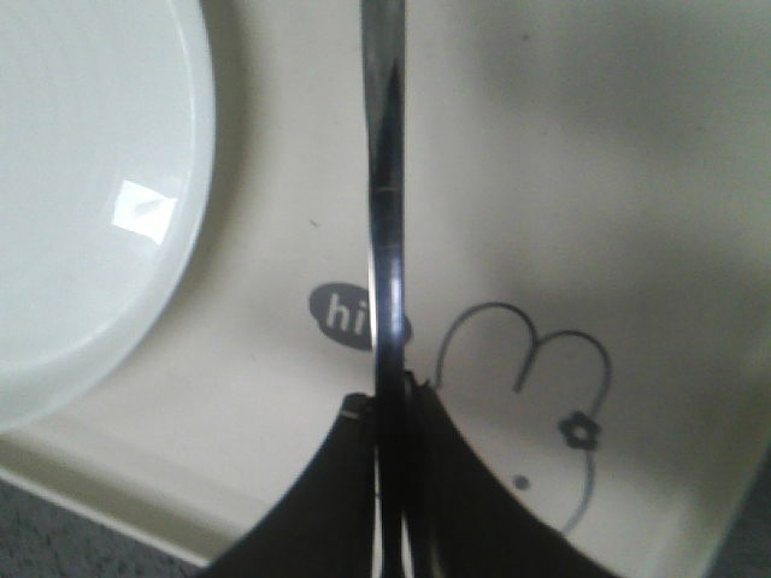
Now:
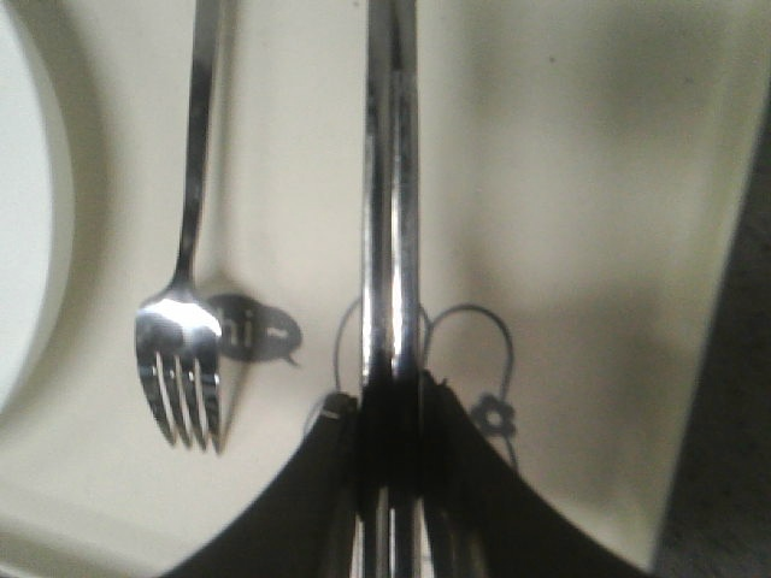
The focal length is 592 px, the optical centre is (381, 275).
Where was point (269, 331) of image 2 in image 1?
hidden
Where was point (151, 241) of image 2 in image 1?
[278, 220]
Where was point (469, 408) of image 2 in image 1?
[559, 420]
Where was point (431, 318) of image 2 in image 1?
[540, 336]
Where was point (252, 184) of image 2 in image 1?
hidden
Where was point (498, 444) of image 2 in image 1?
[579, 455]
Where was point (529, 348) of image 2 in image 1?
[625, 375]
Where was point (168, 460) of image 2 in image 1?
[259, 427]
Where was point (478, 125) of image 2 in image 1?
[619, 166]
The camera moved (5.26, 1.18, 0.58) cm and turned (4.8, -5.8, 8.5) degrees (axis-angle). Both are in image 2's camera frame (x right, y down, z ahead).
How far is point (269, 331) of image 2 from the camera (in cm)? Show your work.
Same point in image 1: hidden, so can't triangulate
Depth by eye ≈ 16.8 cm
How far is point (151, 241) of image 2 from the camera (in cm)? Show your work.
Same point in image 1: (278, 220)
Lens distortion: small
Corrected for the turn = (278, 220) rotated by (-4.8, 5.8, -8.5) degrees = (336, 281)
Shift in x = 336 - 151 = 185 px
Pixels from centre = 336 - 381 = -45 px
Depth = (focal length × move right - pixels from centre × move ahead) / shift = (592 × 5.26 - (-45) × 0.58) / 185 = (3113.92 - (-26.1)) / 185 = 3140.02 / 185 = 17.0 cm
